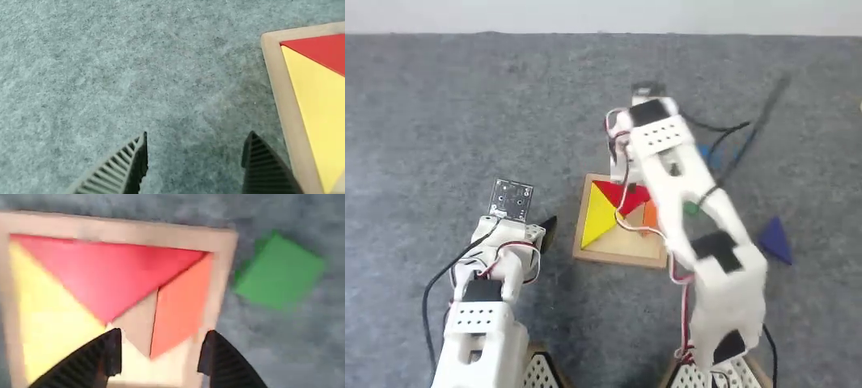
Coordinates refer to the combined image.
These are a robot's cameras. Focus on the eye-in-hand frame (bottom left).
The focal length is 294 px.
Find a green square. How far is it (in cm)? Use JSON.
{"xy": [280, 272], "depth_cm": 14.8}
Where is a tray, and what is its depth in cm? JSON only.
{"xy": [110, 226], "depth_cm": 14.4}
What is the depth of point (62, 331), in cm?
17.2
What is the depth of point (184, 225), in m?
0.15
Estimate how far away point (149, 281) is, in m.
0.15
